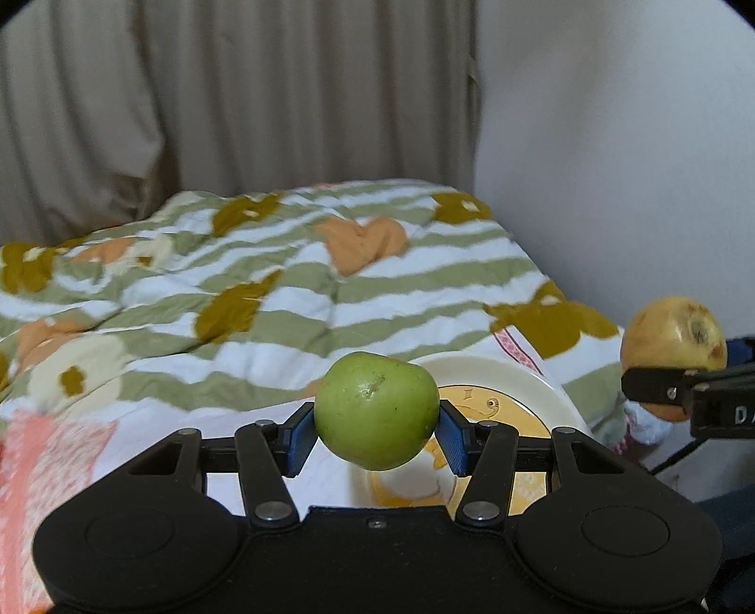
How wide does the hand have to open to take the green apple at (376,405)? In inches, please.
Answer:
Probably around 1.8 inches.
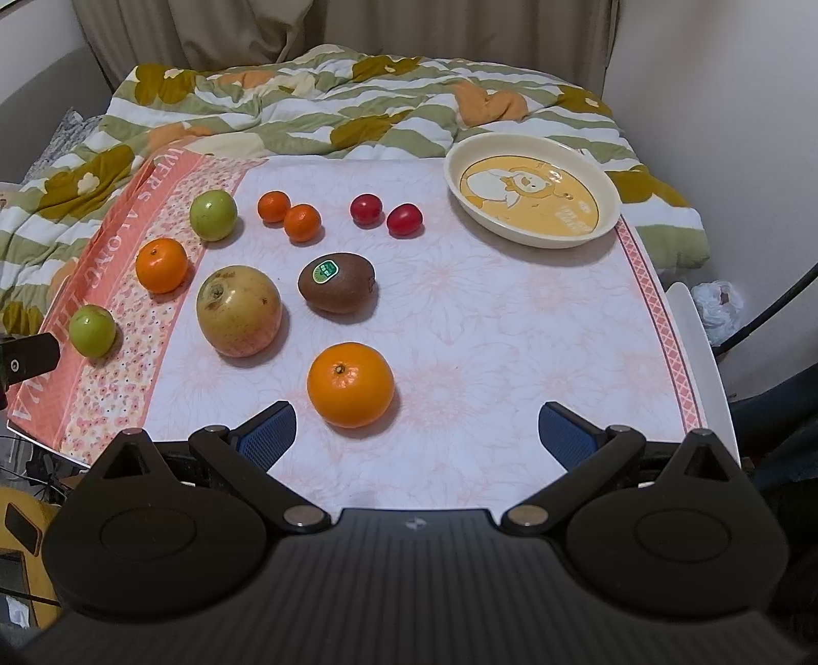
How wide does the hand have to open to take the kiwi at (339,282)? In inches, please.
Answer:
Probably around 2.5 inches.
